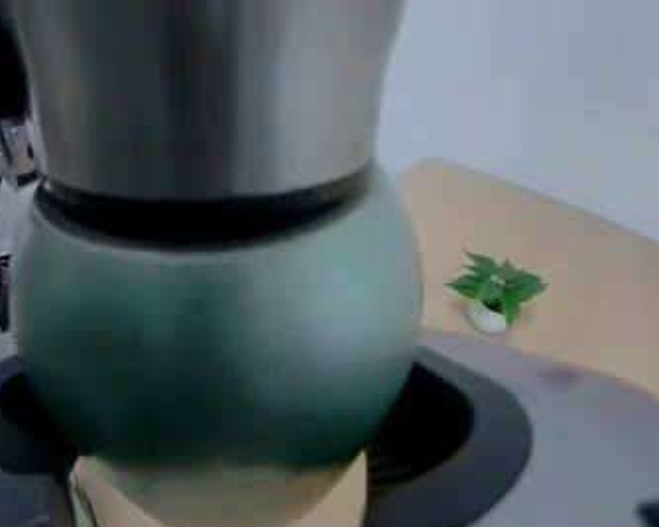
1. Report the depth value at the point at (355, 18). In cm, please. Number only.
5.7
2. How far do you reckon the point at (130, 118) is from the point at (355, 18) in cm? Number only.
5.7
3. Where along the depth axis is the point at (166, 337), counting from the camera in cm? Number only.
5.9
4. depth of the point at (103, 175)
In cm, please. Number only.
5.0
